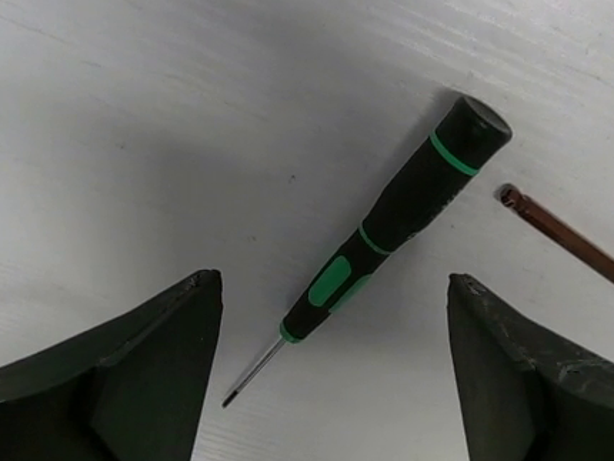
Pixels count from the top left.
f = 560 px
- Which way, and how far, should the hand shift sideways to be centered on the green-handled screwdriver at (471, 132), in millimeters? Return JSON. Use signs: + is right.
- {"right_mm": 35}
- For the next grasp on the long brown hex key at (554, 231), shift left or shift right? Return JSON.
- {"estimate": "right"}
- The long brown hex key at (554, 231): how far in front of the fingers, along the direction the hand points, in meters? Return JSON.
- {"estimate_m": 0.024}
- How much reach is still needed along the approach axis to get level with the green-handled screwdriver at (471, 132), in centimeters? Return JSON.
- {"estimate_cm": 2.5}
